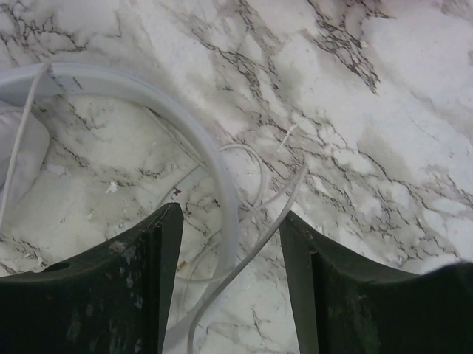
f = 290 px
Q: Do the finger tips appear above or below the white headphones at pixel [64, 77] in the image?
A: Below.
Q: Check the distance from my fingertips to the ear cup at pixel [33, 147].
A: About 13.7 cm.
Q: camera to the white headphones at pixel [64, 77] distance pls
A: About 17.9 cm.
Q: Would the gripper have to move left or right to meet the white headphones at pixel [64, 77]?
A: Left.
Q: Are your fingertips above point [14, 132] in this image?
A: No.
